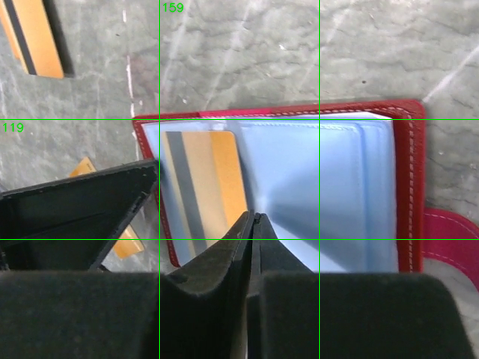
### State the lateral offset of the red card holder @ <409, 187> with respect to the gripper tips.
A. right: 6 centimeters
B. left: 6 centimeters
A

